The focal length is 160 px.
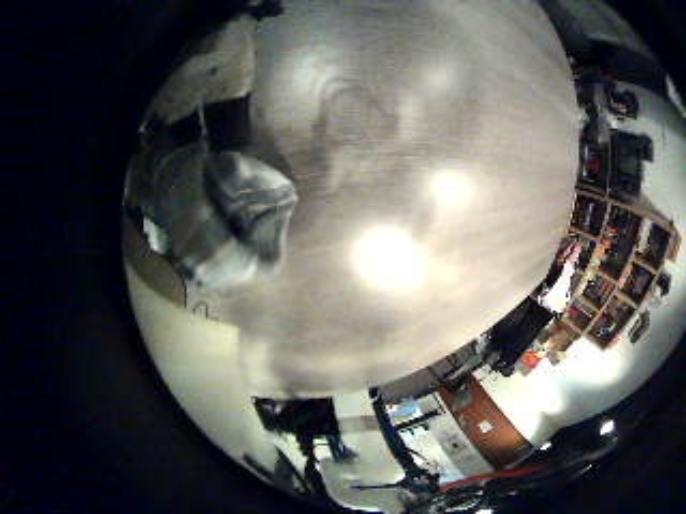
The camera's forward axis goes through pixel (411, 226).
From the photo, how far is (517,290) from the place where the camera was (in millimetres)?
264

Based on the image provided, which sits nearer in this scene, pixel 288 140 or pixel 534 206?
pixel 288 140

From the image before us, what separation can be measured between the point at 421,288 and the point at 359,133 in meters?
0.143

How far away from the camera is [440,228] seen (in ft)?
0.454

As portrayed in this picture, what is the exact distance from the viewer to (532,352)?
1520 millimetres

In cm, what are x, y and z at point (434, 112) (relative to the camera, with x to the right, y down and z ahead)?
(1.6, -8.3, 10.2)

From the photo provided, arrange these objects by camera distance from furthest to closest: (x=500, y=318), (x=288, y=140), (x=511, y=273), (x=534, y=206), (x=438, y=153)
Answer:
(x=500, y=318) > (x=511, y=273) > (x=534, y=206) > (x=438, y=153) > (x=288, y=140)

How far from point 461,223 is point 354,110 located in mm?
125

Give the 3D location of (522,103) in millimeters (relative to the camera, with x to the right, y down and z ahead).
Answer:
(123, -136, 127)

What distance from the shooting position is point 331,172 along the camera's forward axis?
92 mm

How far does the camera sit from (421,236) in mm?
134

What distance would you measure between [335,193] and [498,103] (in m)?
0.164

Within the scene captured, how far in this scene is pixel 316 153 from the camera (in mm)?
84

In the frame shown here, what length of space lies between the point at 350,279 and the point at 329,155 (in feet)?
0.308

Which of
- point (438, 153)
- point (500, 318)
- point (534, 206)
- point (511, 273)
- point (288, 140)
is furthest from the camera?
point (500, 318)

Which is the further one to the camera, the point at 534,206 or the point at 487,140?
the point at 534,206

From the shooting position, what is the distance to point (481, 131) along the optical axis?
12.1 cm

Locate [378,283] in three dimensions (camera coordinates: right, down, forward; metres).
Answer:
(-0.029, 0.050, 0.134)

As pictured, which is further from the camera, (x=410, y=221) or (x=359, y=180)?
(x=410, y=221)

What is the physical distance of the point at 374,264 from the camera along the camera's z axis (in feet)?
0.414

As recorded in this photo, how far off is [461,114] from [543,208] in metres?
0.199

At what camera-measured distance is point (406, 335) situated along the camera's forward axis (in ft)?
0.582

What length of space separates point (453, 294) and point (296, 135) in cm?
20.9
